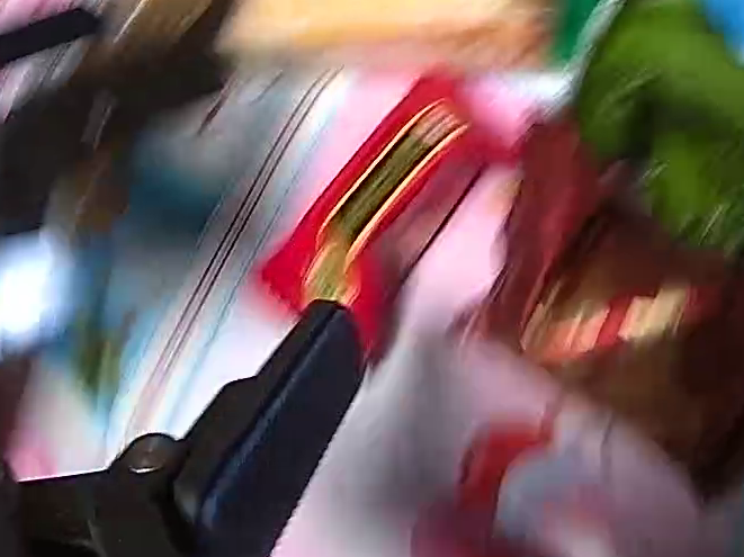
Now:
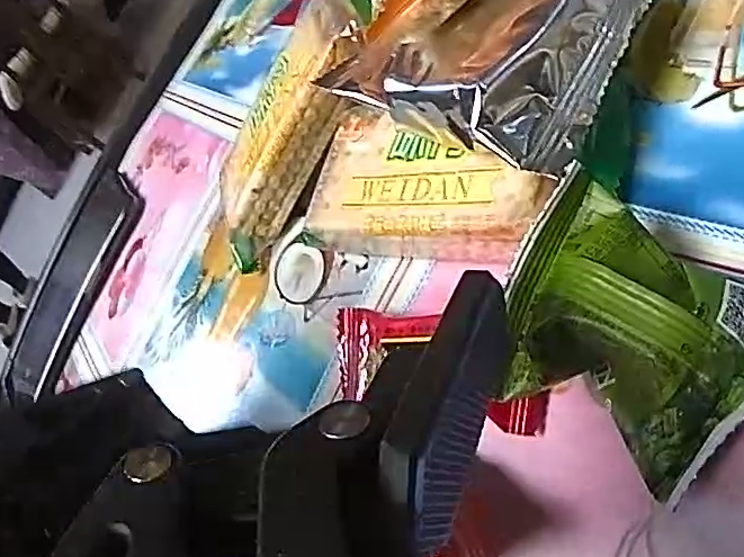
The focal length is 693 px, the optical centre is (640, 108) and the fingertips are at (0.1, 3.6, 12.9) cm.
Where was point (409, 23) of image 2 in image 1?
out of view
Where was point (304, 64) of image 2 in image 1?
out of view
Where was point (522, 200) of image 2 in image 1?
out of view
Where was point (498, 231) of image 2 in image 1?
[482, 29]
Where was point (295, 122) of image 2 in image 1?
out of view
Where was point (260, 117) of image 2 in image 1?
out of view
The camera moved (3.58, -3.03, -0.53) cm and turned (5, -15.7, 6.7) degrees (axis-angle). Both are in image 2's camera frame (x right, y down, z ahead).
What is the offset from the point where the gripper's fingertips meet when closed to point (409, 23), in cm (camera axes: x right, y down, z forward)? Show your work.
Same point in image 1: out of view, so can't triangulate
Depth ≈ 17.3 cm
Right of the camera ≈ -6.0 cm
Down from the camera ≈ -2.2 cm
From the fingertips = (right, down, depth) - fingertips = (-6.0, -2.2, 17.3) - (0.1, 3.6, 12.9) = (-6.1, -5.8, 4.4) cm
Between the fingers? no
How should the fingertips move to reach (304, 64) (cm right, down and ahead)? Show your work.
Same point in image 1: out of view, so can't triangulate
Depth ≈ 21.5 cm
Right of the camera ≈ -11.4 cm
Down from the camera ≈ -1.5 cm
From the fingertips = (right, down, depth) - fingertips = (-11.4, -1.5, 21.5) - (0.1, 3.6, 12.9) = (-11.5, -5.1, 8.6) cm
Between the fingers? no
